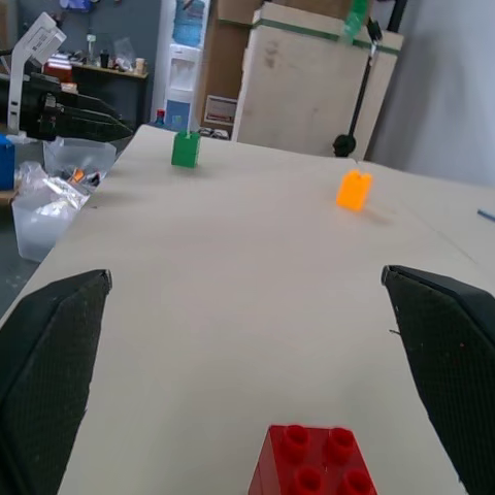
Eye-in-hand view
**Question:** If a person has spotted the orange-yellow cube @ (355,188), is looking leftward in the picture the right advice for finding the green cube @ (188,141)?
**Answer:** yes

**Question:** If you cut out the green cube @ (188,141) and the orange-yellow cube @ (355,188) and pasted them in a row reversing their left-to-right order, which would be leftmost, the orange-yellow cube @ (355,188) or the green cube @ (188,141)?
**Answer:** the orange-yellow cube

